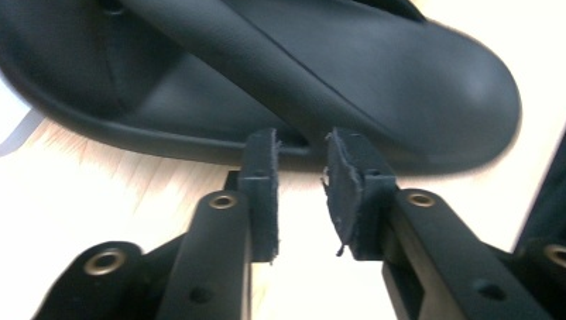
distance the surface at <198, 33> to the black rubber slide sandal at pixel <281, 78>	1.5 in.
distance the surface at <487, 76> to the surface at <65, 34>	10.4 in.
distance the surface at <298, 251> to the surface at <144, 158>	4.2 in.
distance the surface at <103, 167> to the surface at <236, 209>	5.6 in.
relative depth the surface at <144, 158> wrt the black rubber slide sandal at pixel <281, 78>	1.8 in.
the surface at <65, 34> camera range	6.1 in.
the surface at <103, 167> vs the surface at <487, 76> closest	The surface at <103, 167>.
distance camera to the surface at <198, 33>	4.9 in.
